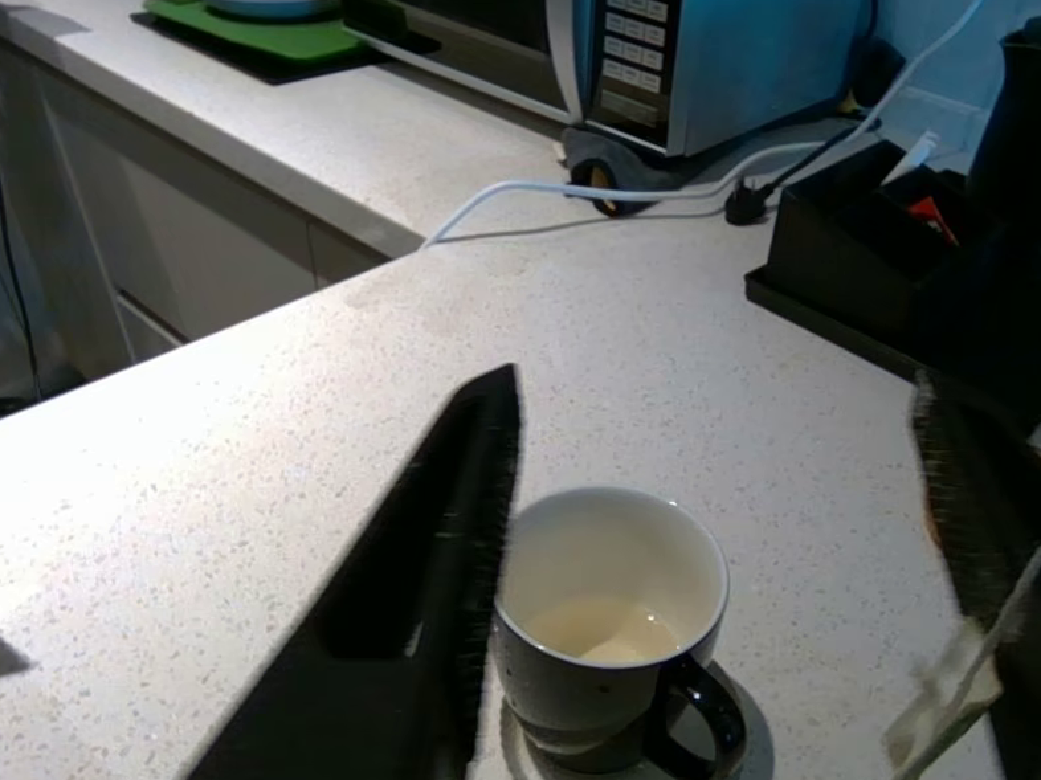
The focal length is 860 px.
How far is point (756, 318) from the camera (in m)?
0.653
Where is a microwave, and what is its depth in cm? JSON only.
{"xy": [665, 48], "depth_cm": 74.0}
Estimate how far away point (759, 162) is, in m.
0.850
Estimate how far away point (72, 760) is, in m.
0.349
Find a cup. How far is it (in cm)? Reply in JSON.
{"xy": [612, 584], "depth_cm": 35.5}
